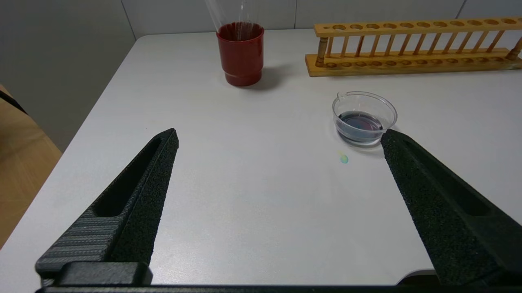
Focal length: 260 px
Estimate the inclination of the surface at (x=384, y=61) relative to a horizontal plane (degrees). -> Around 1 deg
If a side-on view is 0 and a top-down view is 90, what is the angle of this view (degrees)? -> Around 48 deg
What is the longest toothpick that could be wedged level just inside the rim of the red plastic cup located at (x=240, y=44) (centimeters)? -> Around 7.0 cm
